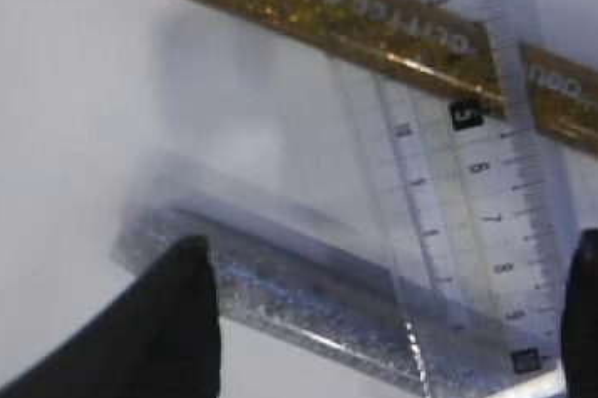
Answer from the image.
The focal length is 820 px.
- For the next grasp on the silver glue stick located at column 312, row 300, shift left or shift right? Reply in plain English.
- To reach the silver glue stick located at column 312, row 300, the hand has to go left.
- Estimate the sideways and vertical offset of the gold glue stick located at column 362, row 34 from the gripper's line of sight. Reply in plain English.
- The planar move that aligns the end effector with the gold glue stick located at column 362, row 34 is 4 millimetres left and 25 millimetres up.
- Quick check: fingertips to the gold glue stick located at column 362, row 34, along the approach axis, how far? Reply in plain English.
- In the gripper's forward direction, the gap from the tips to the gold glue stick located at column 362, row 34 measures 27 millimetres.
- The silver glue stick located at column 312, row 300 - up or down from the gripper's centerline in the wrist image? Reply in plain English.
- To be aimed dead at the silver glue stick located at column 312, row 300, I should move in my camera view down.
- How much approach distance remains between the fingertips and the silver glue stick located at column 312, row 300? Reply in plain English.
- The approach depth from the fingertips to the silver glue stick located at column 312, row 300 is about 25 millimetres.
